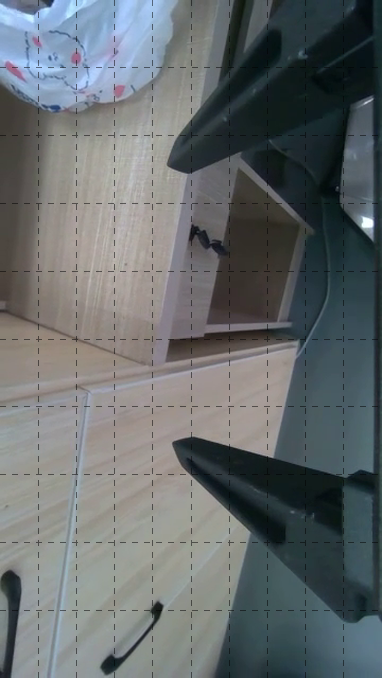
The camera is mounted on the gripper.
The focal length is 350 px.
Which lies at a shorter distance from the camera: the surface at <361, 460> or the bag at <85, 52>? the bag at <85, 52>
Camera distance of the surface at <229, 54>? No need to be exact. 460mm
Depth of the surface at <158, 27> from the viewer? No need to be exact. 370mm
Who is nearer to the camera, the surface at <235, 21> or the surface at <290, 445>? the surface at <235, 21>
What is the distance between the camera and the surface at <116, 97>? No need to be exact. 415mm
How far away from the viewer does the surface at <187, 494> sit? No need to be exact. 575mm
